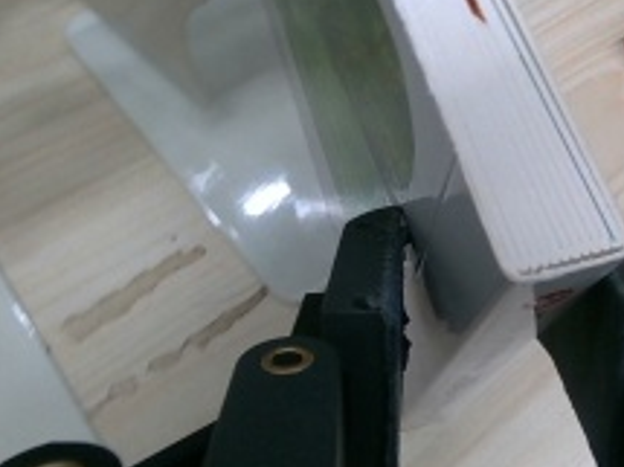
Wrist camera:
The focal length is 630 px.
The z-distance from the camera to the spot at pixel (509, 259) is 70 mm.
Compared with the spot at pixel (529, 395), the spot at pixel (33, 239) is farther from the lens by 28 mm.
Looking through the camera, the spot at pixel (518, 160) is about 75 mm away.
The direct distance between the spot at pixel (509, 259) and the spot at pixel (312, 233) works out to 137 mm.
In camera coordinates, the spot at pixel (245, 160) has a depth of 217 mm.
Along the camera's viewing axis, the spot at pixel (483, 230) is 72 mm out.
